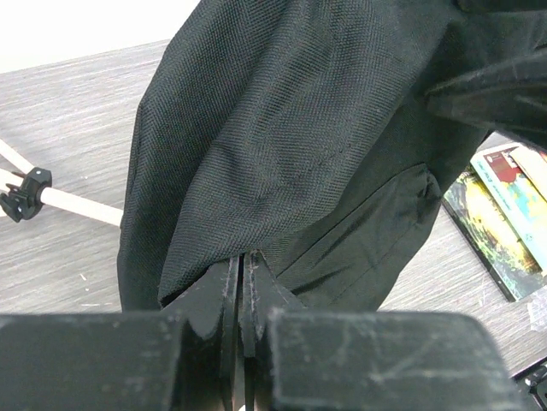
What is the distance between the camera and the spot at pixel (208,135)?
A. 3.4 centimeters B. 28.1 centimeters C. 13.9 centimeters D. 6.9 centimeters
C.
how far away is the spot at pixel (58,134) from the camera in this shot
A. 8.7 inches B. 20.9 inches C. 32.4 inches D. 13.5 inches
B.
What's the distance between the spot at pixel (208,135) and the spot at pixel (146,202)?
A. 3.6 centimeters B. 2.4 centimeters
A.
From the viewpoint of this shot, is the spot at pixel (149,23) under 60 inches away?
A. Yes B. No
A.
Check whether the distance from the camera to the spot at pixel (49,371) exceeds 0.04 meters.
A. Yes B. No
B.
